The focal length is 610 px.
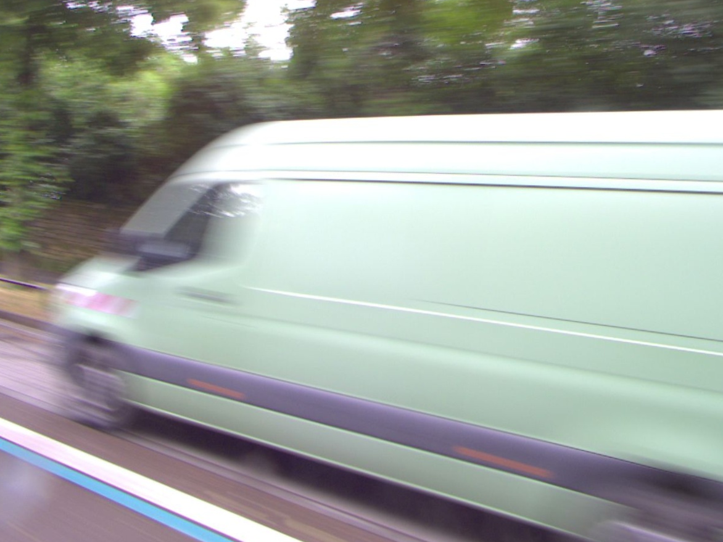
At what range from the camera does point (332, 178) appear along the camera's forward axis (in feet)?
13.6

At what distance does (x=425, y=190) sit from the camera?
12.5 ft

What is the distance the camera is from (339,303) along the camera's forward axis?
393 cm

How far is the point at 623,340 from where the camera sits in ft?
10.2

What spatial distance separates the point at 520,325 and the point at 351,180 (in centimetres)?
147

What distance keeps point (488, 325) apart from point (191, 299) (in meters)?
2.29

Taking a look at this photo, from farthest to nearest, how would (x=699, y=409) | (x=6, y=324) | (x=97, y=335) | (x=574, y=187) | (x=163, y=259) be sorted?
(x=6, y=324), (x=97, y=335), (x=163, y=259), (x=574, y=187), (x=699, y=409)

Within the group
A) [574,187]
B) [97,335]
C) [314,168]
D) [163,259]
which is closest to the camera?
[574,187]

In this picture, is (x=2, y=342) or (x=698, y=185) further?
(x=2, y=342)

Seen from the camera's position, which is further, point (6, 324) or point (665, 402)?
point (6, 324)

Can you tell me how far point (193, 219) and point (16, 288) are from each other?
8662mm

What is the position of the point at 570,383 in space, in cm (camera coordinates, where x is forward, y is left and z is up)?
(318, -111, -57)

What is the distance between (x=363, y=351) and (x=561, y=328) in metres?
1.20

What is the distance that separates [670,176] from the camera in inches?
124

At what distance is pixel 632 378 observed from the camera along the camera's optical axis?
3.05 m

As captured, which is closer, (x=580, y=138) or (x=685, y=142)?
(x=685, y=142)

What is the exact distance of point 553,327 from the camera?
328cm

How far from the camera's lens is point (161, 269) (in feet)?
16.2

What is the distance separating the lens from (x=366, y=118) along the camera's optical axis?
4153mm

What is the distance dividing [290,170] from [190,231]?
95cm

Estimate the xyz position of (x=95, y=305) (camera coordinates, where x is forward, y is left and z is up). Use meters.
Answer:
(5.03, 2.17, -0.27)

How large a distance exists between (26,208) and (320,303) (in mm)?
9866

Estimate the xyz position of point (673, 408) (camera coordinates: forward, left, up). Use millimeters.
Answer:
(2933, -1525, -646)
